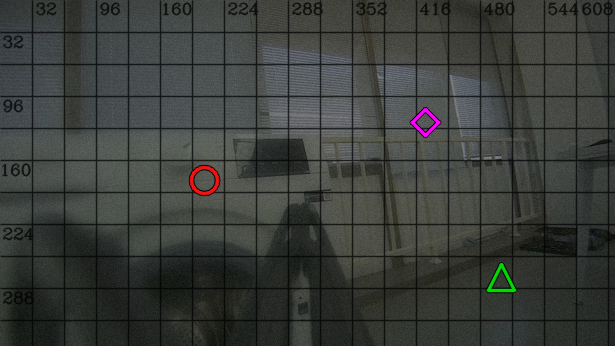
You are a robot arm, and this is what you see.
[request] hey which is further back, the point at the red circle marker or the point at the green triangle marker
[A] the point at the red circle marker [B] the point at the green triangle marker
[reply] B
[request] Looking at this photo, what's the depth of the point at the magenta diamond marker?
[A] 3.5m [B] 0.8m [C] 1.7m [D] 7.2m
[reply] C
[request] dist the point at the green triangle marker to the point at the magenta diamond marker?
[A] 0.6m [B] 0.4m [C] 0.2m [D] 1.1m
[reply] D
